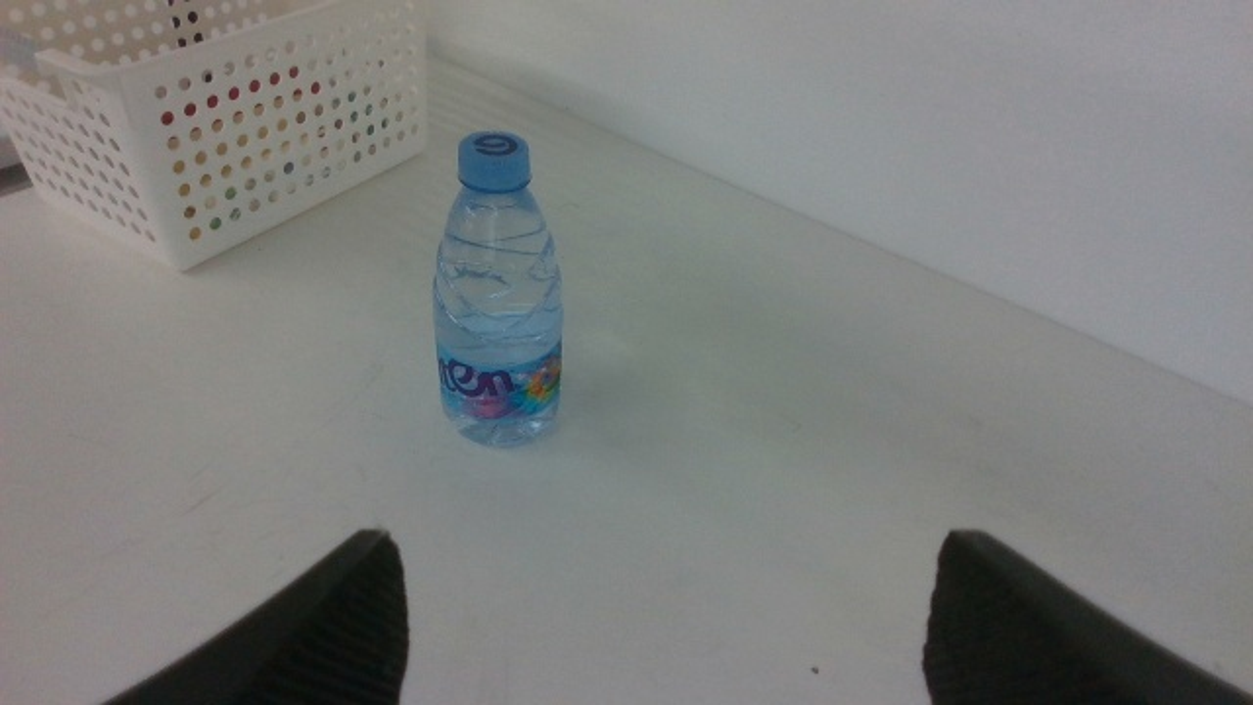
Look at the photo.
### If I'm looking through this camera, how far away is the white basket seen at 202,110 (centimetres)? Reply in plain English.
The depth of the white basket seen at 202,110 is 52.4cm.

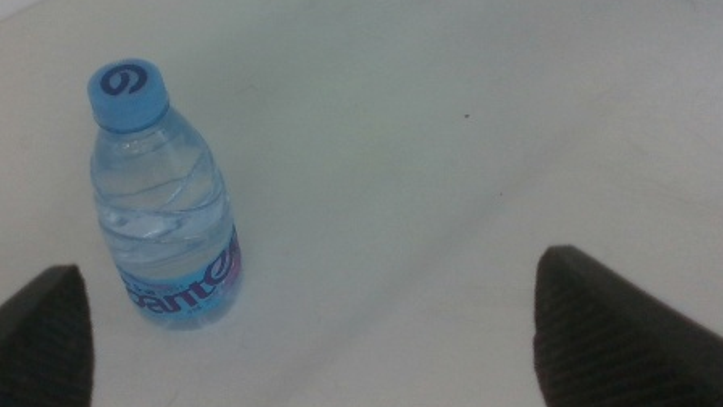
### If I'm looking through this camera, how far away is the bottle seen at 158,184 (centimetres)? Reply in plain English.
The depth of the bottle seen at 158,184 is 30.7cm.

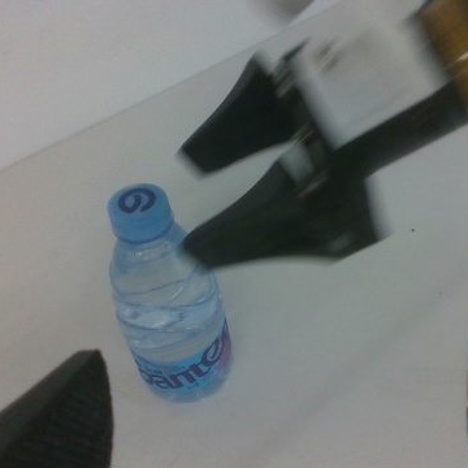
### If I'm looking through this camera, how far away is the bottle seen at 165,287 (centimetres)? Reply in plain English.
The depth of the bottle seen at 165,287 is 30.9cm.

